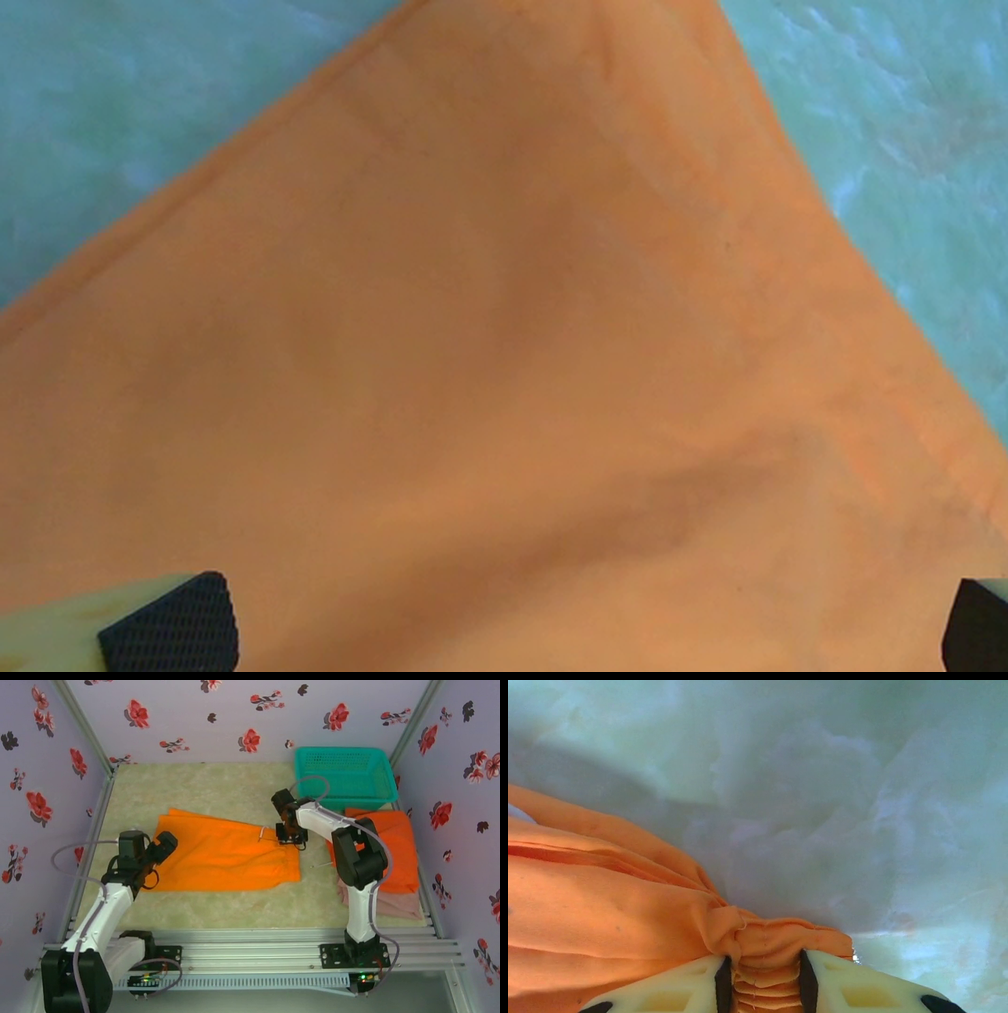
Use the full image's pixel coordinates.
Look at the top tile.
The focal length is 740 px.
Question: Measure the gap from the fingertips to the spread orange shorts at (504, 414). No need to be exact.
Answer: Roughly 12 cm.

